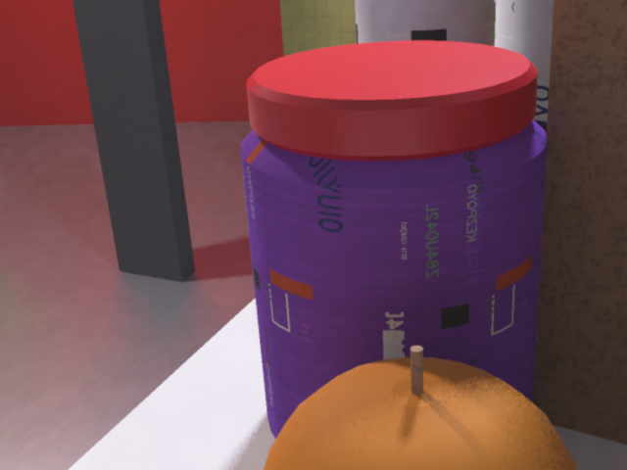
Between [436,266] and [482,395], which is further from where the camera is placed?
[436,266]

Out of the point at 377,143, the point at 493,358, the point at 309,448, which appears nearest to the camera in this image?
the point at 309,448

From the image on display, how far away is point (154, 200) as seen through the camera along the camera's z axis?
6.772 ft

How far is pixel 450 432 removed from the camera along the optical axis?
15.3cm

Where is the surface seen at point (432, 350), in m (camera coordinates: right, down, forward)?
(0.031, 0.030, 0.205)

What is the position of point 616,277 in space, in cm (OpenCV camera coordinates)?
(8.6, 1.2, 22.7)

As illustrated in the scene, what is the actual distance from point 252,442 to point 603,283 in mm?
119

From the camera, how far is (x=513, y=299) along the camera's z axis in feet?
0.70

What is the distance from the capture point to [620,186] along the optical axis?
21.6 cm

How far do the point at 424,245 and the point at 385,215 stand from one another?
0.01 metres

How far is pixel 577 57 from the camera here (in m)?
0.21

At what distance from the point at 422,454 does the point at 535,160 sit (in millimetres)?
88

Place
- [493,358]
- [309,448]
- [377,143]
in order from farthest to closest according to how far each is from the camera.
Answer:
[493,358], [377,143], [309,448]

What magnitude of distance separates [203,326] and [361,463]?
5.860ft

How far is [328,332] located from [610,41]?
4.08 inches

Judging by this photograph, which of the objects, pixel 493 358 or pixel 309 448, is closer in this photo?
pixel 309 448

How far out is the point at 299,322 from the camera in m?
0.21

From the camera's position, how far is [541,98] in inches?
16.52

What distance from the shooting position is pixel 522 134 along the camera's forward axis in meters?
0.20

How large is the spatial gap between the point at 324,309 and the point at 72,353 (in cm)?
173.3

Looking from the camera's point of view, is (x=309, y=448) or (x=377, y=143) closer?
(x=309, y=448)

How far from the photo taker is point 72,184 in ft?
9.63

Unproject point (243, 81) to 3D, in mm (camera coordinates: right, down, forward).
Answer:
(-309, -676, 3532)
